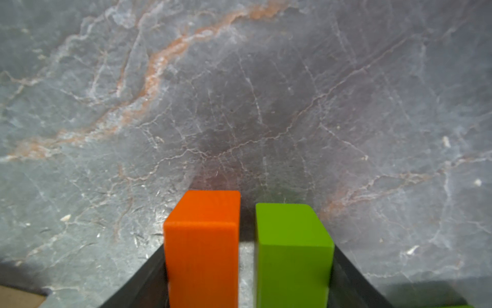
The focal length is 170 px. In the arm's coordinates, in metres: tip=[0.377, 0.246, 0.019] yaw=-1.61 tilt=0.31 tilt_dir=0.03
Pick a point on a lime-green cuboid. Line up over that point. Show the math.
Lime-green cuboid: pixel (296, 245)
Going straight down, the gripper lands at: (251, 249)
Gap right in the picture ≈ 0.015 m
Gap up in the picture ≈ 0.022 m
Picture right, in the arm's axes = (cos(yaw), sin(yaw)) = (cos(-1.61), sin(-1.61)) = (-0.039, -0.999)
Picture up, in the arm's axes = (-sin(yaw), cos(yaw)) = (0.999, -0.039)
Move = gap right * picture right + gap up * picture up = 0.015 * (-0.039, -0.999) + 0.022 * (0.999, -0.039) = (0.021, -0.016) m
New position = tip + move = (0.377, 0.246) + (0.021, -0.016) = (0.398, 0.230) m
Distance to move = sqrt(0.021^2 + (-0.016)^2) = 0.026 m
Lined up before the move (within 0.02 m)? 0.026 >= 0.02, so no
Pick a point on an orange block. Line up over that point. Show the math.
Orange block: pixel (202, 221)
Going straight down, the gripper lands at: (251, 249)
Gap right in the picture ≈ -0.020 m
Gap up in the picture ≈ 0.029 m
Picture right, in the arm's axes = (cos(yaw), sin(yaw)) = (cos(-1.61), sin(-1.61)) = (-0.039, -0.999)
Picture up, in the arm's axes = (-sin(yaw), cos(yaw)) = (0.999, -0.039)
Move = gap right * picture right + gap up * picture up = -0.020 * (-0.039, -0.999) + 0.029 * (0.999, -0.039) = (0.030, 0.019) m
New position = tip + move = (0.377, 0.246) + (0.030, 0.019) = (0.407, 0.265) m
Distance to move = sqrt(0.030^2 + 0.019^2) = 0.036 m
Lined up before the move (within 0.02 m)? 0.036 >= 0.02, so no
